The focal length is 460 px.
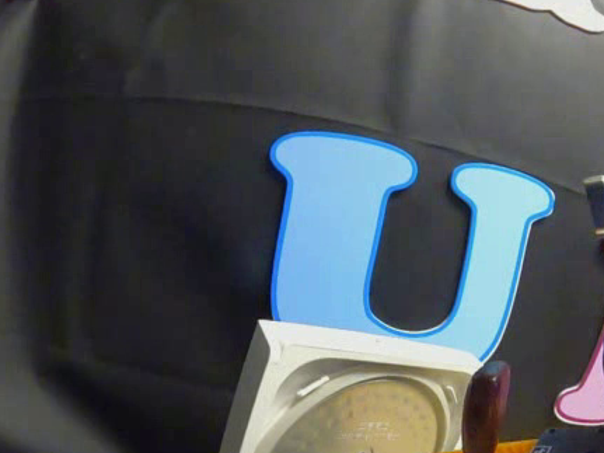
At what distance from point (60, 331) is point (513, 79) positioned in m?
0.719

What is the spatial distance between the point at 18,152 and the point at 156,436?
20.21 inches

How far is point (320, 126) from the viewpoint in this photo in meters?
0.524

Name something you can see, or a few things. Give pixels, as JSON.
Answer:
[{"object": "spoon", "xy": [485, 420]}]

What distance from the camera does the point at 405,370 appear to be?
0.330 meters

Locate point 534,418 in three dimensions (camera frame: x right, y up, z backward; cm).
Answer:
(31.9, -26.6, -48.8)

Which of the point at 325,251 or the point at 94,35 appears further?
the point at 94,35

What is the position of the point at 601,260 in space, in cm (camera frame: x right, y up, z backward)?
(38.1, -2.1, -48.1)

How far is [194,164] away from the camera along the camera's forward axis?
0.531 meters

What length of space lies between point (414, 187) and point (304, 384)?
31.0 centimetres

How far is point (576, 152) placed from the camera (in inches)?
19.65

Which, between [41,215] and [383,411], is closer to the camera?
[383,411]

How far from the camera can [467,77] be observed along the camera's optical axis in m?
0.525

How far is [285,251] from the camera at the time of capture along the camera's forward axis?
1.677 ft

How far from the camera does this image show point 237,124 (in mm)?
532

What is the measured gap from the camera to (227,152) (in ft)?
1.737

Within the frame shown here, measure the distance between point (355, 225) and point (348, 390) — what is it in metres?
0.244
